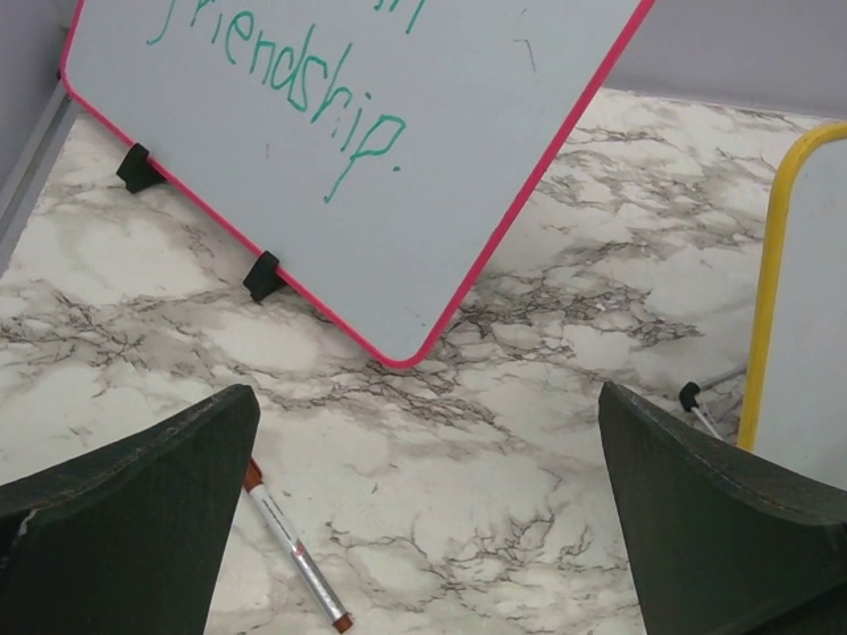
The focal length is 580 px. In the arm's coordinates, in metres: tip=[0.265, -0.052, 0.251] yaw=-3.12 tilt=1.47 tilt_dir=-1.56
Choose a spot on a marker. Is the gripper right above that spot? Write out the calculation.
Marker: at (282, 532)
Where the gripper would land: (377, 578)
Gap right in the picture ≈ -0.060 m
Gap up in the picture ≈ 0.023 m
Picture right, in the arm's axes = (cos(yaw), sin(yaw)) = (cos(-3.12), sin(-3.12)) = (-1.000, -0.022)
Picture up, in the arm's axes = (-sin(yaw), cos(yaw)) = (0.022, -1.000)
Move = gap right * picture right + gap up * picture up = -0.060 * (-1.000, -0.022) + 0.023 * (0.022, -1.000) = (0.061, -0.022) m
Target = tip + move = (0.265, -0.052) + (0.061, -0.022) = (0.326, -0.074) m
Distance to move = sqrt(0.061^2 + (-0.022)^2) = 0.065 m
Lined up (within 0.02 m)? 0.065 >= 0.02, so no
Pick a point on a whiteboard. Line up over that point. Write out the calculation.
Whiteboard: at (356, 122)
Where the gripper would land: (377, 578)
Gap right in the picture ≈ -0.038 m
Gap up in the picture ≈ 0.256 m
Picture right, in the arm's axes = (cos(yaw), sin(yaw)) = (cos(-3.12), sin(-3.12)) = (-1.000, -0.022)
Picture up, in the arm's axes = (-sin(yaw), cos(yaw)) = (0.022, -1.000)
Move = gap right * picture right + gap up * picture up = -0.038 * (-1.000, -0.022) + 0.256 * (0.022, -1.000) = (0.044, -0.255) m
Target = tip + move = (0.265, -0.052) + (0.044, -0.255) = (0.309, -0.307) m
Distance to move = sqrt(0.044^2 + (-0.255)^2) = 0.259 m
Lined up to begin with (within 0.02 m)? 0.259 >= 0.02, so no
